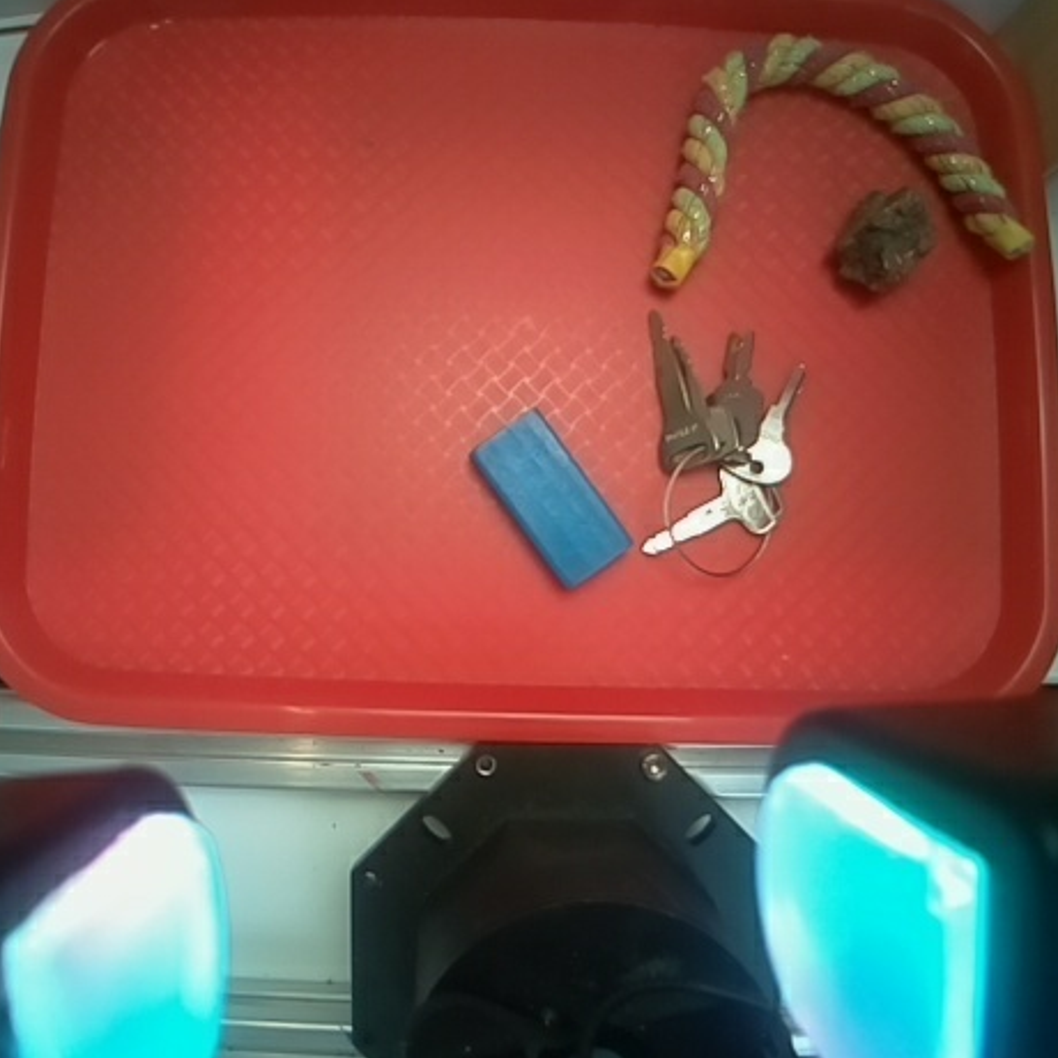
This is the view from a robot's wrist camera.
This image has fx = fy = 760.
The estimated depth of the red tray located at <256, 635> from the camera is 287 mm.
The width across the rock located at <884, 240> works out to 38 mm.
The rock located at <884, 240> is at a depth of 273 mm.
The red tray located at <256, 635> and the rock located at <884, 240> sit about 278 mm from each other.
